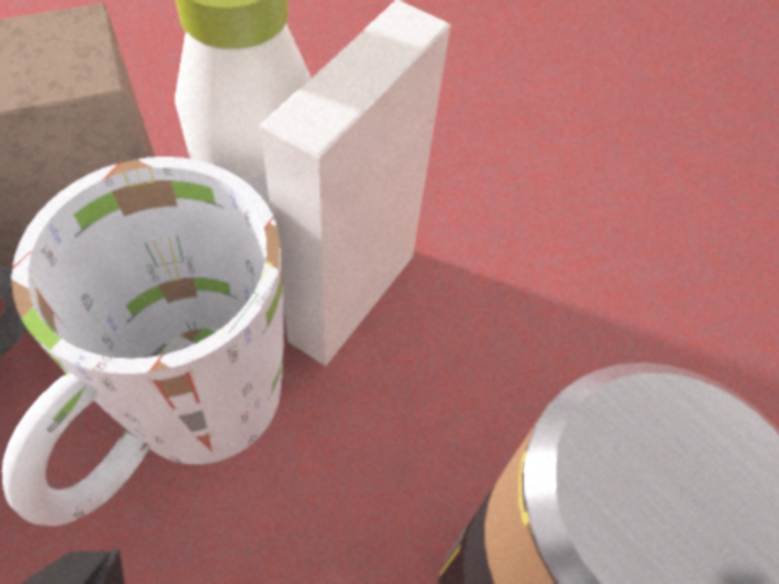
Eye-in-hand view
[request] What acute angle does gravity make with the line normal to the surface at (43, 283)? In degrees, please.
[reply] 89 degrees.
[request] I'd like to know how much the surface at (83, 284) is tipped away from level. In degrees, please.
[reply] 87 degrees.
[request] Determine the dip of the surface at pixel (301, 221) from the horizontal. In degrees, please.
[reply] 90 degrees.
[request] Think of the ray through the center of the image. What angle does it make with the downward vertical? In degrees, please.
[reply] 32 degrees.
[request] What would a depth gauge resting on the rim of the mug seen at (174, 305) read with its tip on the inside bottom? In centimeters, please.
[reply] 9cm.
